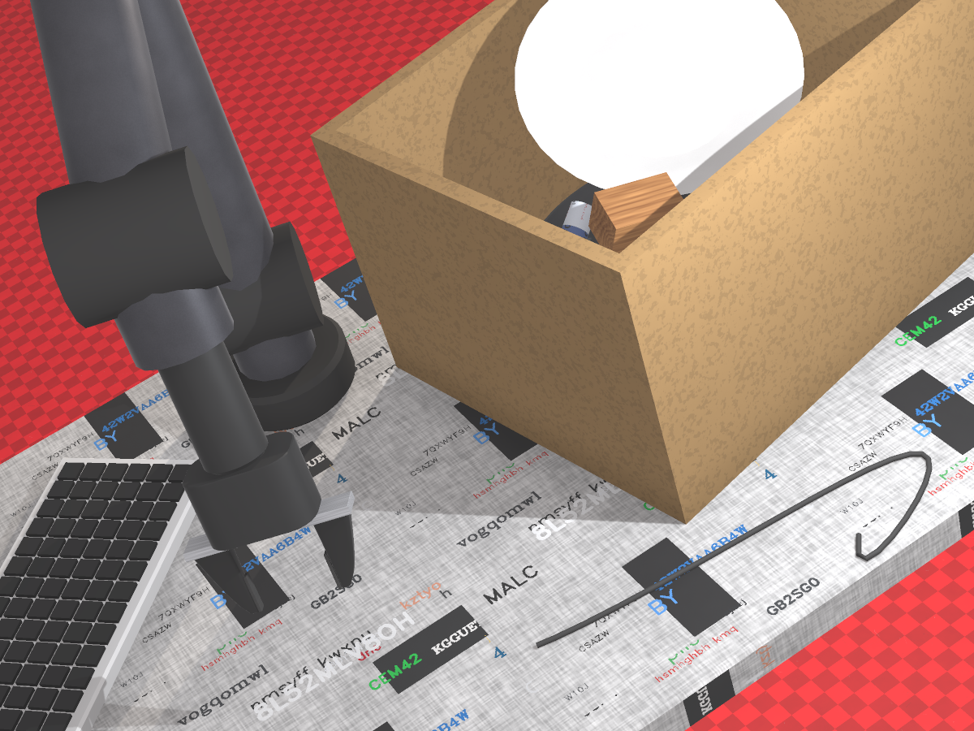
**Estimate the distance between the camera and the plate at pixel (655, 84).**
1.35 m

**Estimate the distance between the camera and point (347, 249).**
3.20 m

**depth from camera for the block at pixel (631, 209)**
1.24 m

